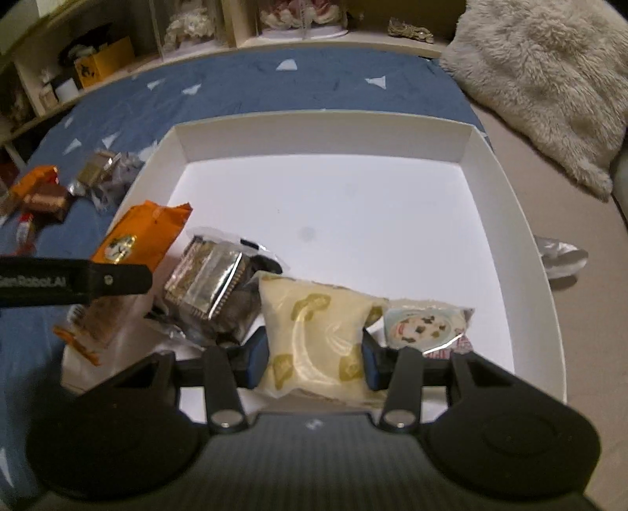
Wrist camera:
depth to the spot at (401, 435): 0.051 meters
depth of the spot at (451, 63): 0.358 meters
camera depth of the spot at (334, 369): 0.119 meters
distance from camera to the spot at (112, 428): 0.045 meters
